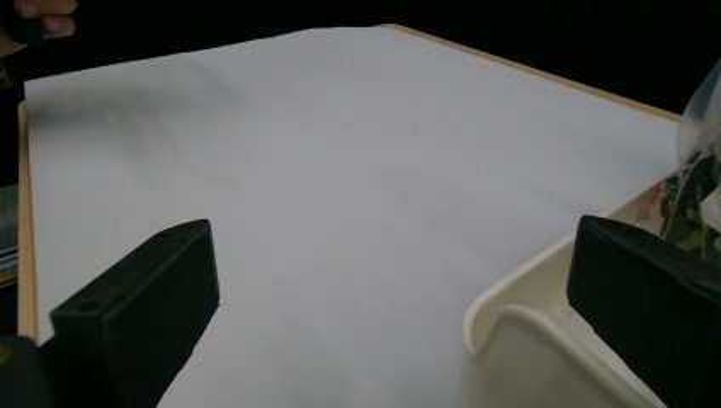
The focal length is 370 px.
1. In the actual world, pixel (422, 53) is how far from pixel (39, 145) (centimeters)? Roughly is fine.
Around 44 centimeters
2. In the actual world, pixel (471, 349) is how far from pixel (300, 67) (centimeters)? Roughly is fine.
Around 43 centimeters
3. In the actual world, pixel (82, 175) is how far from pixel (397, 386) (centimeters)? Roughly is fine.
Around 29 centimeters
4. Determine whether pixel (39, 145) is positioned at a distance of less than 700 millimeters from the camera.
Yes
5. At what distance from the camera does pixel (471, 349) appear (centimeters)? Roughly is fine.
Around 12 centimeters
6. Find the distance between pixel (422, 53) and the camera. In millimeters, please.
Around 513 millimeters
